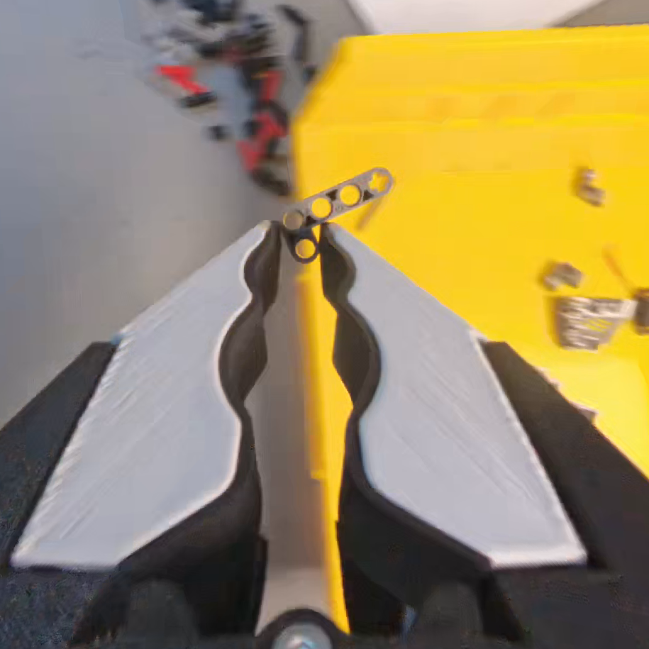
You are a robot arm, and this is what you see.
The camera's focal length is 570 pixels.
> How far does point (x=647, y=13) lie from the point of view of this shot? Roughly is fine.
29 cm.
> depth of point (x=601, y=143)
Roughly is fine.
26 cm.
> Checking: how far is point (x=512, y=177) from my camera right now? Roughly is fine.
28 cm.
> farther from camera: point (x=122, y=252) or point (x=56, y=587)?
Point (x=122, y=252).
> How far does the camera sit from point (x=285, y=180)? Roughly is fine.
27 cm.
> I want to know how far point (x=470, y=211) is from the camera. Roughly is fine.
28 cm.
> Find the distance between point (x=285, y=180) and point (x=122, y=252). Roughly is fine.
8 cm.
